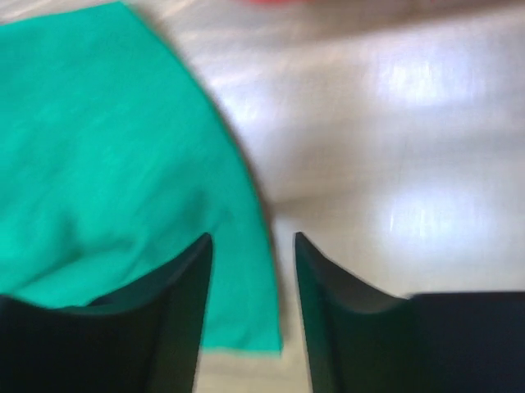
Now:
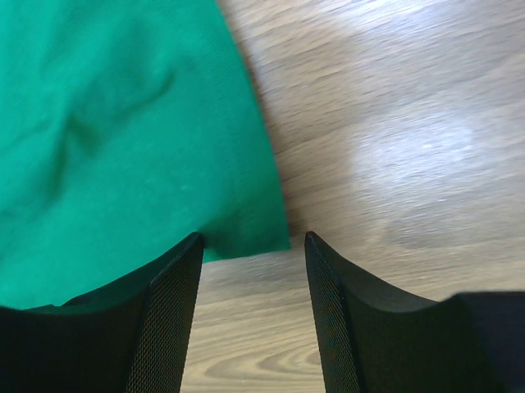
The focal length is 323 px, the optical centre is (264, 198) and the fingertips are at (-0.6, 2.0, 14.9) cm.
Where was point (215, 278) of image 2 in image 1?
[219, 364]
